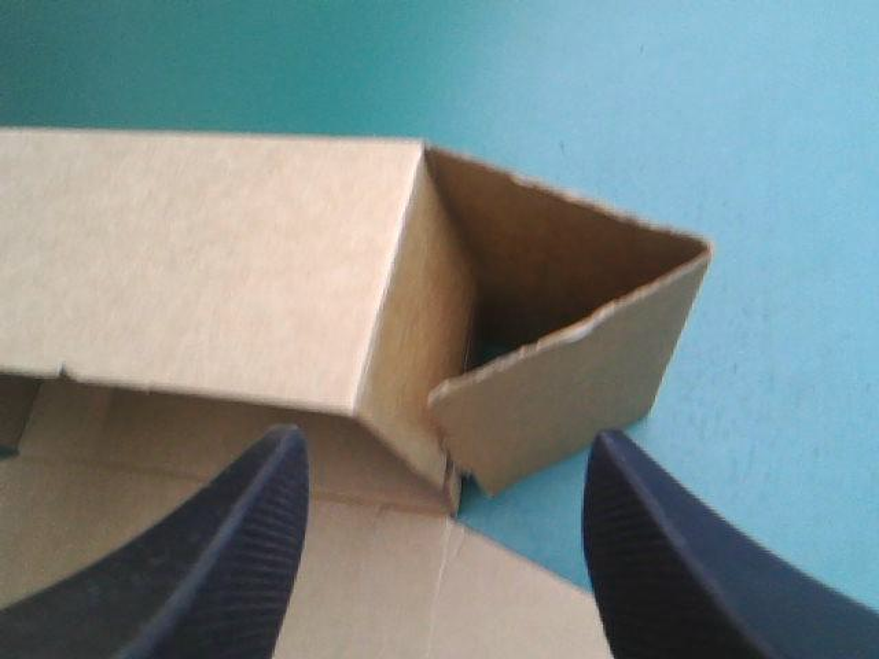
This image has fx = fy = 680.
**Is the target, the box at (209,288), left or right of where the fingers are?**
left

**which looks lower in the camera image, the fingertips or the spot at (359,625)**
the spot at (359,625)

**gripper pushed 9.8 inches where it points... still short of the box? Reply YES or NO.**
NO

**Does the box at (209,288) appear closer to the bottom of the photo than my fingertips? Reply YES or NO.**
NO

